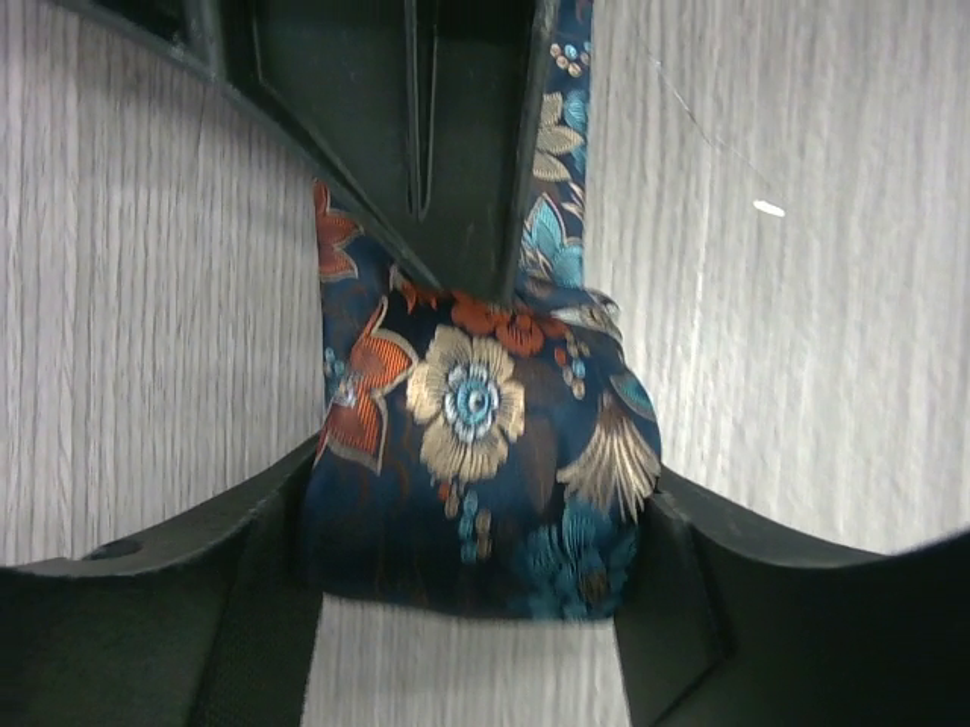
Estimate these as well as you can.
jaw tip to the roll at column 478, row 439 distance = 5 cm.
